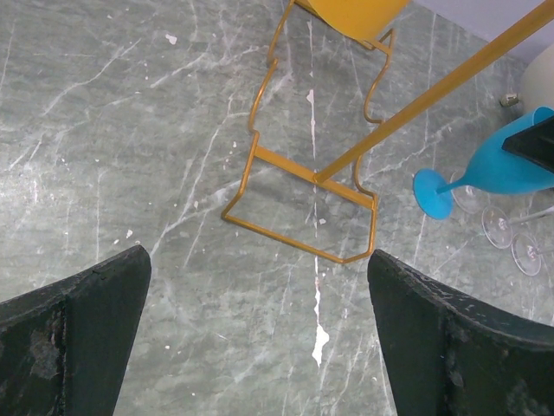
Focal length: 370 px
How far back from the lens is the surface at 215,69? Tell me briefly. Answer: 0.42 m from the camera.
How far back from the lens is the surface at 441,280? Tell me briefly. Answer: It's roughly 0.48 m from the lens.
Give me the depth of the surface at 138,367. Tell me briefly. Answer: Roughly 0.29 m.
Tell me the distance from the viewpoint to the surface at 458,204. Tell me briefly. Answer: About 0.54 m.
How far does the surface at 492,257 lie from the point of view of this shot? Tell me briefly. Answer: It's about 0.54 m away.
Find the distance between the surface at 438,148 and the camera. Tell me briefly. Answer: Somewhere near 0.56 m.
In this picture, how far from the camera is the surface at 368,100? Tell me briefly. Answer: Approximately 0.51 m.
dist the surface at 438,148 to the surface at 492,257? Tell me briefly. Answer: Roughly 0.18 m.
